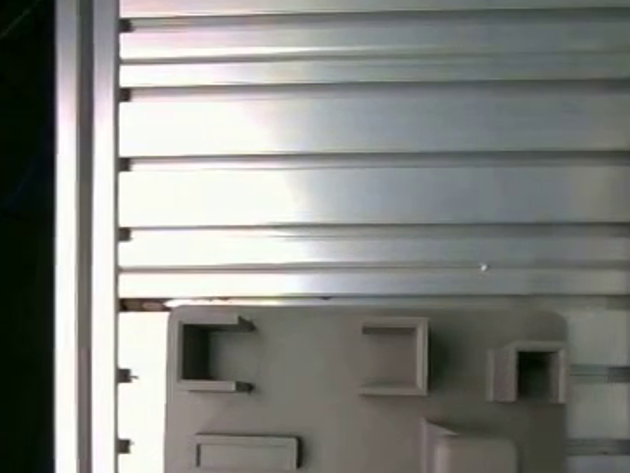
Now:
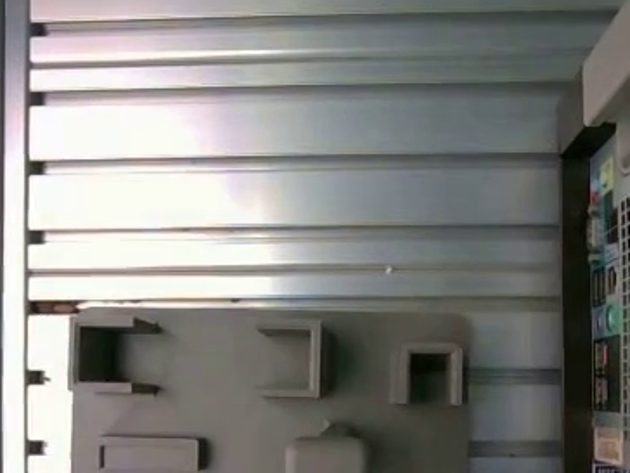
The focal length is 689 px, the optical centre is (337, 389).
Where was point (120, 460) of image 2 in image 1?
[216, 458]
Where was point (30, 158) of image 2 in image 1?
[119, 155]
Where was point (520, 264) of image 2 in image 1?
[615, 262]
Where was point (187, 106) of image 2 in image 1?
[279, 103]
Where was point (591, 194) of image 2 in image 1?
out of view
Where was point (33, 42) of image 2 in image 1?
[123, 38]
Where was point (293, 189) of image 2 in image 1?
[388, 186]
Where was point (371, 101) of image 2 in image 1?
[465, 98]
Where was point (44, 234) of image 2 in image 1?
[131, 231]
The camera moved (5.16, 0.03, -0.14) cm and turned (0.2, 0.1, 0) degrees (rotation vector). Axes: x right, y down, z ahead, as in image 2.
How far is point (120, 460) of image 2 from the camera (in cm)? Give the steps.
Match in image 1: (216, 458)
Lens distortion: small
With the camera's turn undone = (216, 458) rotated by (-0.2, -0.1, 0) degrees = (215, 460)
Shift in x = 215 − 120 = 95 px
Pixels from centre = 215 − 337 = -122 px
Depth = (focal length × move right − pixels from centre × move ahead) ÷ shift = (689 × 5.16 − (-122) × (-0.14)) ÷ 95 = (3555.24 − 17.08) ÷ 95 = 3538.16 ÷ 95 = 37.2 cm
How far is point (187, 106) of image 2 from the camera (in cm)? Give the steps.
Match in image 1: (279, 103)
Lens distortion: small
With the camera's turn undone = (279, 103) rotated by (-0.2, -0.1, 0) degrees = (278, 106)
Shift in x = 278 − 187 = 91 px
Pixels from centre = 278 − 337 = -59 px
Depth = (focal length × move right − pixels from centre × move ahead) ÷ shift = (689 × 5.16 − (-59) × (-0.14)) ÷ 91 = (3555.24 − 8.26) ÷ 91 = 3546.98 ÷ 91 = 39.0 cm
